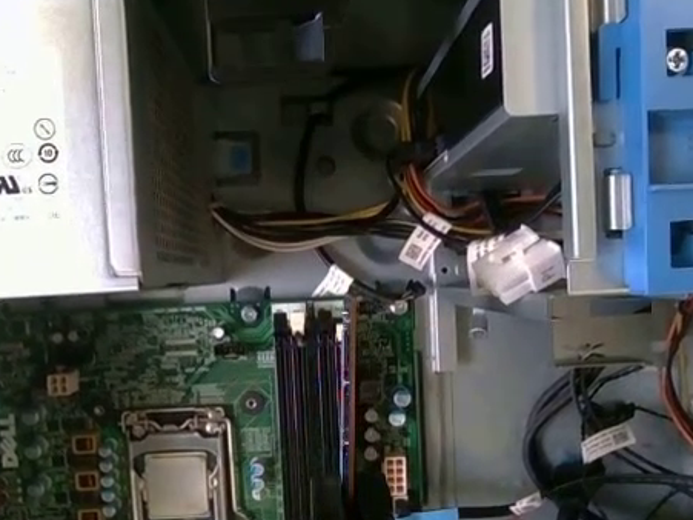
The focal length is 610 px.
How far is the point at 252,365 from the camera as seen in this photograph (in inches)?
11.44

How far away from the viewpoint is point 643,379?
0.318 m

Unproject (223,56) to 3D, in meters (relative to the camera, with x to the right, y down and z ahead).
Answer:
(-0.031, -0.051, 0.154)

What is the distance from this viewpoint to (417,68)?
0.914 feet

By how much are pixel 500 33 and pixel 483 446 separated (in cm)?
22.2

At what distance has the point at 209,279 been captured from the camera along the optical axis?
25.6 centimetres

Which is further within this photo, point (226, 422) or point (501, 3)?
point (226, 422)

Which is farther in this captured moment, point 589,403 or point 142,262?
point 589,403

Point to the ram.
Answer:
(354,443)

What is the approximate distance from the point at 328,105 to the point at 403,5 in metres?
0.100

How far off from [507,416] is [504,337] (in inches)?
1.61

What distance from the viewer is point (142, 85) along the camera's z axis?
0.532 feet

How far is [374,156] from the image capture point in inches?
12.11

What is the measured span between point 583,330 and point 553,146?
0.315ft

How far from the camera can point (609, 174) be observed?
0.152 m

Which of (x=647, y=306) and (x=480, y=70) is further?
(x=647, y=306)

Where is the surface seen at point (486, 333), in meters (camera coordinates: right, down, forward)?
(0.071, 0.038, 0.315)

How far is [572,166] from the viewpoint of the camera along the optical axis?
150 mm
